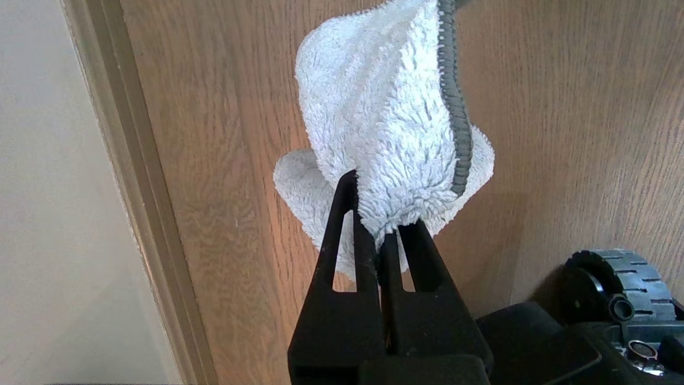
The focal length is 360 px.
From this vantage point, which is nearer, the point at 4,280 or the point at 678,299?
the point at 4,280

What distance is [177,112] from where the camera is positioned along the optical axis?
0.448m

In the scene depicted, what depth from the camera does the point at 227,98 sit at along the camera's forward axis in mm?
442

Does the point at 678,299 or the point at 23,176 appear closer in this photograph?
the point at 23,176

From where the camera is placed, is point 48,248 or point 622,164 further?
point 622,164

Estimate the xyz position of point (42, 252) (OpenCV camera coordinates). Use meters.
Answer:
(-0.285, 0.057, 0.338)

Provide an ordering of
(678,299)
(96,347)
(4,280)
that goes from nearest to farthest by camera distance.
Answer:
(4,280) < (96,347) < (678,299)

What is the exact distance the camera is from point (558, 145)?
468mm

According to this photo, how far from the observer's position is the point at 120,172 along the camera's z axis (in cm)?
41.8

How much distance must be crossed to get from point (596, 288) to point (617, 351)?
128mm

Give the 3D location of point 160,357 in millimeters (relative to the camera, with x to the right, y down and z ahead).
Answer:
(-257, 234, 502)

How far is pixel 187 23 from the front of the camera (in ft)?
1.342

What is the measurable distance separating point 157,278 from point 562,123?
567 mm

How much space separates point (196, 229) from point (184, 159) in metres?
0.103

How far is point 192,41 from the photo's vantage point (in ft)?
1.367

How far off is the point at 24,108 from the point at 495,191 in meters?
0.526

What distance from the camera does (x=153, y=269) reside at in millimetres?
479

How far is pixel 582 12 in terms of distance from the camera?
0.408 metres

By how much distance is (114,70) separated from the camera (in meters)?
0.401

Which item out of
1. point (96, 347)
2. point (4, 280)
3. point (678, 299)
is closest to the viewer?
point (4, 280)

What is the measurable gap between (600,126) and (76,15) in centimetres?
60.9

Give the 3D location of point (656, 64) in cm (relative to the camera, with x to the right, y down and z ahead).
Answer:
(37.0, -15.1, 42.8)

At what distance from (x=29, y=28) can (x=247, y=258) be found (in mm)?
352
